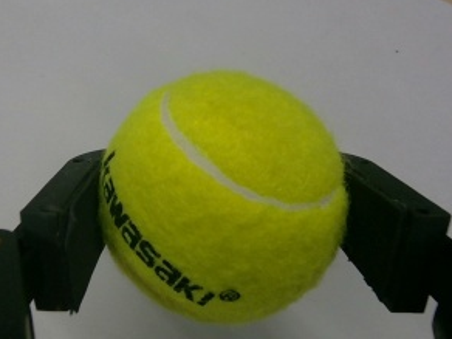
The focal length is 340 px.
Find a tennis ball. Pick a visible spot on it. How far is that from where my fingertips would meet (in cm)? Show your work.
Where the fingertips would meet: pixel (214, 172), depth ≈ 11.2 cm
Tennis ball: pixel (223, 203), depth ≈ 6.7 cm
Ahead = object depth - fingertip depth = 6.7 - 11.2 = -4.5 cm
Right of the fingertips ≈ -0.2 cm
Down from the fingertips ≈ 0.3 cm
Total distance = √(ahead² + right² + down²) = √((-4.5)² + (-0.2)² + 0.3²) = 4.5 cm
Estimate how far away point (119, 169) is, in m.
0.08
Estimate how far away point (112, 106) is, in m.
0.20
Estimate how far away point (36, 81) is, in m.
0.20
